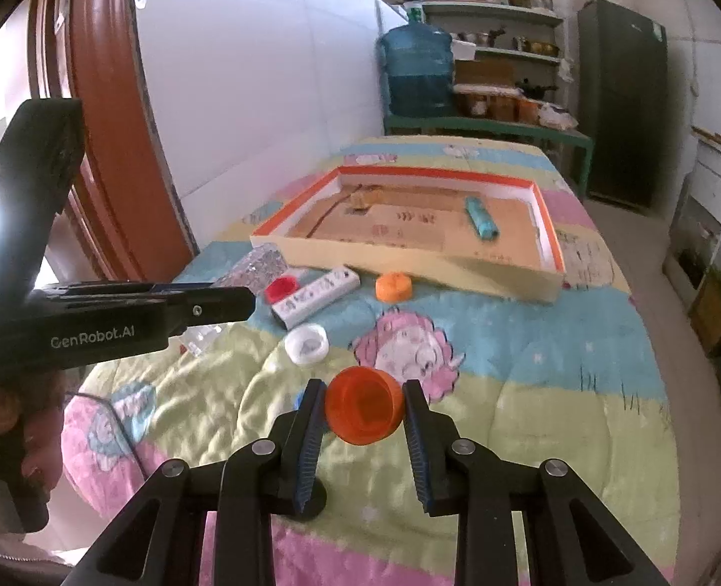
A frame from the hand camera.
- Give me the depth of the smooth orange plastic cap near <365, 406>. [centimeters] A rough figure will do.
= 10
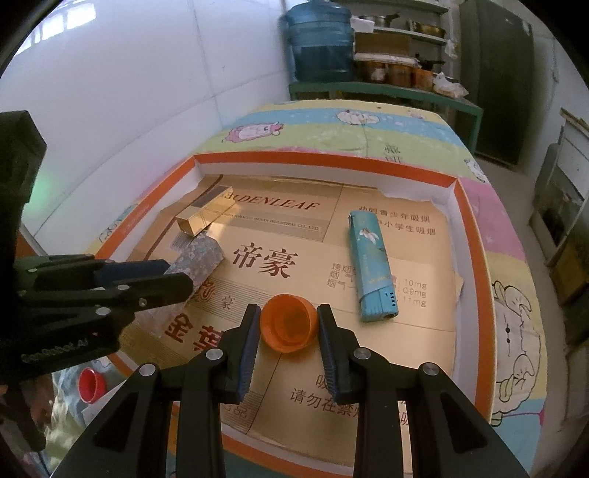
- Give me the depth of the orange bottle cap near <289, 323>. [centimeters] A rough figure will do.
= 11
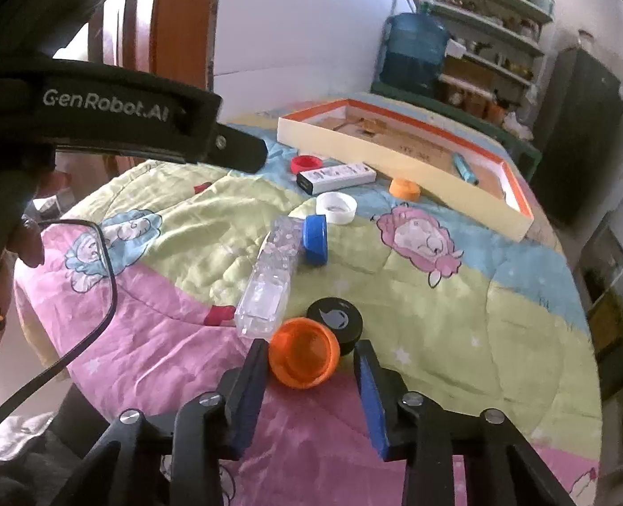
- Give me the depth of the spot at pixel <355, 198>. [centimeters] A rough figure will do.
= 23
